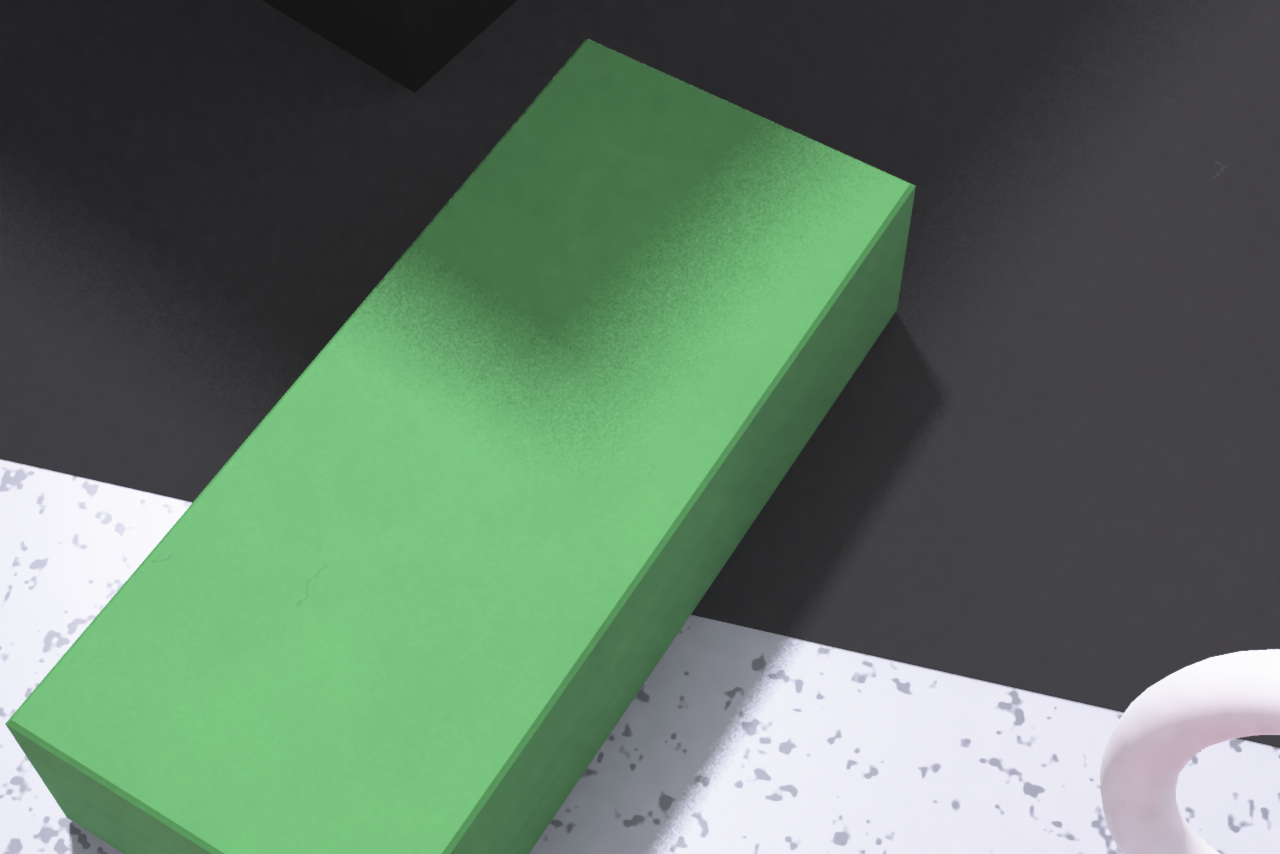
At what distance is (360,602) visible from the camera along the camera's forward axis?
0.30 metres

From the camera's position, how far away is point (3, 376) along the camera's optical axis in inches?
14.66

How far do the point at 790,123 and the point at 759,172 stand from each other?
5.8 cm

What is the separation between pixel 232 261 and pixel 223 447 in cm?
4.2

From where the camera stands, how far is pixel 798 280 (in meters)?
0.34

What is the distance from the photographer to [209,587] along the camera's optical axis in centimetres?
30.6

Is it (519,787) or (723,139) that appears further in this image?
(723,139)

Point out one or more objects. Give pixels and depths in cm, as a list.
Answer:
- box (484, 491): 31.4 cm

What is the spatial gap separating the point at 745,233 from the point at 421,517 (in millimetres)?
74

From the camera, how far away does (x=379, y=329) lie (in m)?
0.33

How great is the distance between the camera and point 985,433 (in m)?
0.36

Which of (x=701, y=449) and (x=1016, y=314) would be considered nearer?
(x=701, y=449)

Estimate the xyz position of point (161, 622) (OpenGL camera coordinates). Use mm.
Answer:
(-71, -29, -303)

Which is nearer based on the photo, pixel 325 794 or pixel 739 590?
pixel 325 794

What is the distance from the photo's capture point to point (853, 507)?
0.35 metres

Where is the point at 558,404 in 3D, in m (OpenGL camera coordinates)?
(-0.013, 0.004, -0.323)

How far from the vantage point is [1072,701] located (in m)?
0.34
